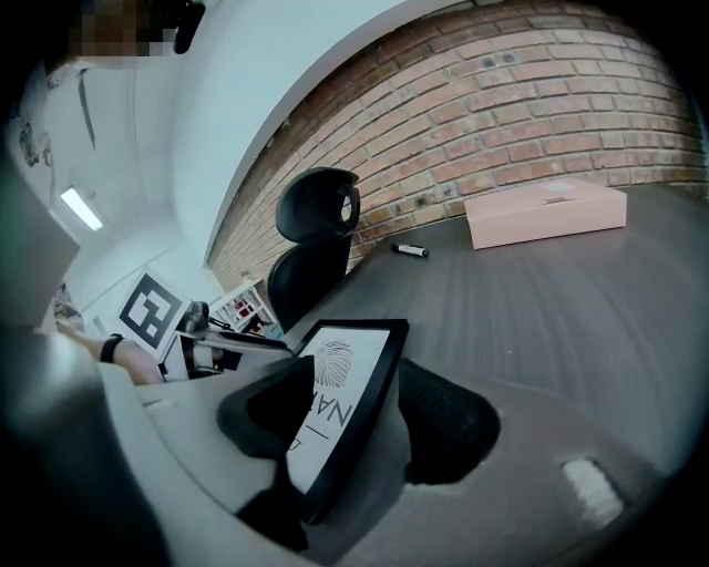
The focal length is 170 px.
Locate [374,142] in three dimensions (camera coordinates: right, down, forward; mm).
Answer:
(67, -464, 483)

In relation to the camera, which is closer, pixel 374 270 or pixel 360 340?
pixel 360 340

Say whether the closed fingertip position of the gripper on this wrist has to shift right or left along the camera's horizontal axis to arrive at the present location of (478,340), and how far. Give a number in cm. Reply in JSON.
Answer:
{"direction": "right", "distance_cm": 12.0}

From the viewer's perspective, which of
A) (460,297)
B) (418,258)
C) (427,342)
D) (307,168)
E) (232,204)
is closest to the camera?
(427,342)

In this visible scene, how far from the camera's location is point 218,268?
2.248 meters

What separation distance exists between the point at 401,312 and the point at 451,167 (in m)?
0.490

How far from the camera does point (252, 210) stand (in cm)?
102.3

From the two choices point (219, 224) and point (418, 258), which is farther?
point (219, 224)

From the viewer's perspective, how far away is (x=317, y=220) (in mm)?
390

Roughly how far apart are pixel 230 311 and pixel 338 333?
66.59 inches

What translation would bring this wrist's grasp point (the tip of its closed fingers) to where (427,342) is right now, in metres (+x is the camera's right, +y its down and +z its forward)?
(0.080, 0.013, 0.053)

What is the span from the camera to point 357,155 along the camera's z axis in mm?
537

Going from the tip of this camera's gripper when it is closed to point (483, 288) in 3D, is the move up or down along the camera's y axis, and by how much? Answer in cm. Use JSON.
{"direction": "up", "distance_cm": 4.0}

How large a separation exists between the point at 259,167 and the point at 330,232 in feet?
2.624

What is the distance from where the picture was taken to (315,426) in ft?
0.374

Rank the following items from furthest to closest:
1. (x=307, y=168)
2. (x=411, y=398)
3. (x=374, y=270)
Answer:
(x=307, y=168) > (x=374, y=270) > (x=411, y=398)

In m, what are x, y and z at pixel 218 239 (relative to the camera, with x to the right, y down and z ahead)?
(-1.614, -0.452, 1.647)

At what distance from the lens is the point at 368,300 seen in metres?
0.289

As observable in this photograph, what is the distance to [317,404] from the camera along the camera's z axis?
0.135 m

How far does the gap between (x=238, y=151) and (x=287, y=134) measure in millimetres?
275

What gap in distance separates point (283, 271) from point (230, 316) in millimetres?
1587

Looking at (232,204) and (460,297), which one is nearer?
(460,297)

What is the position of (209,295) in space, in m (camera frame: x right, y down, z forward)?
(-2.692, 0.318, 2.542)

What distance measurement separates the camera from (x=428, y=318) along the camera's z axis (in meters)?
0.189

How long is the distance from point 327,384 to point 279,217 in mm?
311

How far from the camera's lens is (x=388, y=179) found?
0.536m

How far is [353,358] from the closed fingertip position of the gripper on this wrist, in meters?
0.077
